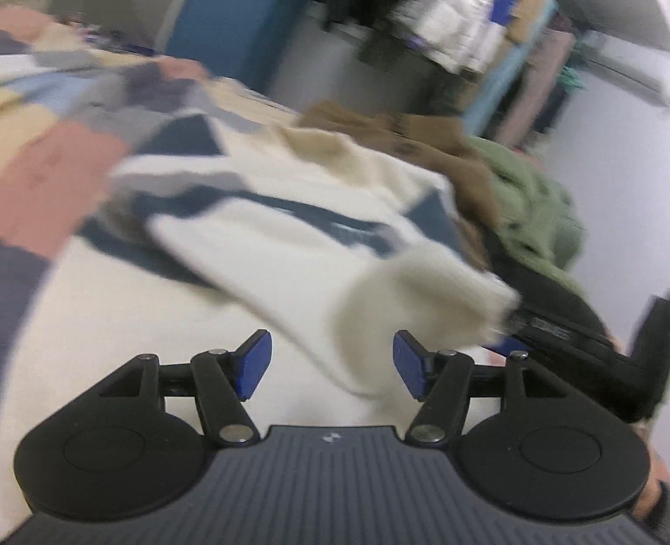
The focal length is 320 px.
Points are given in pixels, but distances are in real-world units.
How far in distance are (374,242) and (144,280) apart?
0.263m

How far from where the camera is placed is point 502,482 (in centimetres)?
4.4

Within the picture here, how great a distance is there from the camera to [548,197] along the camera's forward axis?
79.4 centimetres

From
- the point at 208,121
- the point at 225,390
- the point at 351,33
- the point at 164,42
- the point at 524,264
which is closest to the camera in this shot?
the point at 225,390

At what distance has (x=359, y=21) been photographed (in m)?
1.371

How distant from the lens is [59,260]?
19.7 cm

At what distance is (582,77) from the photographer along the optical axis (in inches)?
72.44

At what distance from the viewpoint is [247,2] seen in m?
1.102

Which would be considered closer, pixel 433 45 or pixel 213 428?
pixel 213 428

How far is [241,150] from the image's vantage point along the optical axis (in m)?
0.473

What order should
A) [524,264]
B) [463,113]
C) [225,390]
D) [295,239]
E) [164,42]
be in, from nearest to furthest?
1. [225,390]
2. [295,239]
3. [524,264]
4. [164,42]
5. [463,113]

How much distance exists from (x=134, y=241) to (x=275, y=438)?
0.858 feet

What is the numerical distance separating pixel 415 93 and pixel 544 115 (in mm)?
1018

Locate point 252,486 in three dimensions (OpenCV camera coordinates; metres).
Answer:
(-0.014, 0.037, 0.046)

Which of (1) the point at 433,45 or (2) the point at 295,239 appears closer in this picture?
(2) the point at 295,239

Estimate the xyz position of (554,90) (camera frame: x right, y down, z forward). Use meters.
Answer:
(1.458, -1.194, 1.563)

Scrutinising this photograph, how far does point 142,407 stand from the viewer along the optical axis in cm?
6.2

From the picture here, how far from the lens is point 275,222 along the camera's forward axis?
1.000 ft

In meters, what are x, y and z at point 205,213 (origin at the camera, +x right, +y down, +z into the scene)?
(-0.122, -0.056, 0.290)

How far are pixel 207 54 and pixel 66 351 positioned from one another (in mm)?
1588

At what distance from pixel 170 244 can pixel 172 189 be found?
75 mm

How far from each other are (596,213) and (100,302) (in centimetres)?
254.3

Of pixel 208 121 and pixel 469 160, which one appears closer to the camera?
pixel 208 121
